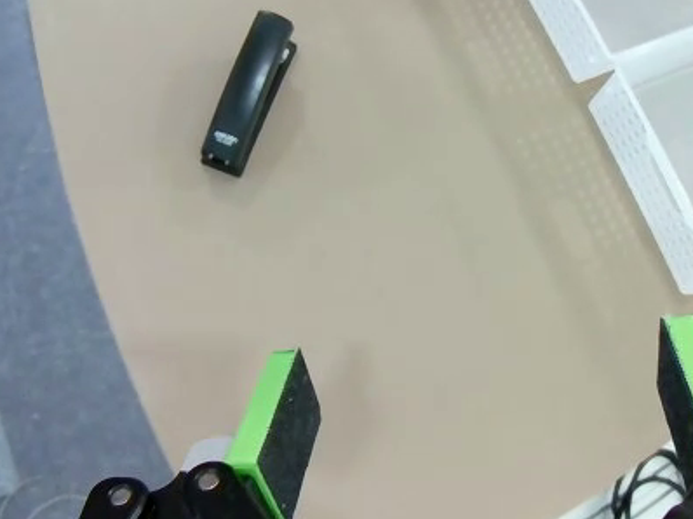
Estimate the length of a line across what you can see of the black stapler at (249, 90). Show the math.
True size: about 11.9 cm
Edges: (216, 167), (282, 18)
Size in pixels = sqrt((282 - 216)^2 + (167 - 18)^2) = 163 px
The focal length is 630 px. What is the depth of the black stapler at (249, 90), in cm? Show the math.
Distance from the camera = focal length * true size / size in pixels = 630 * 11.9 / 163 = 46.0 cm
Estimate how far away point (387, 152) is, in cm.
49.9
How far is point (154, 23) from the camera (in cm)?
47.8
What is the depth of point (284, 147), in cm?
47.8
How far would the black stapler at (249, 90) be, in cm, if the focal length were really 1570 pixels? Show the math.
Distance from the camera = focal length * true size / size in pixels = 1570 * 11.9 / 163 = 114.6 cm
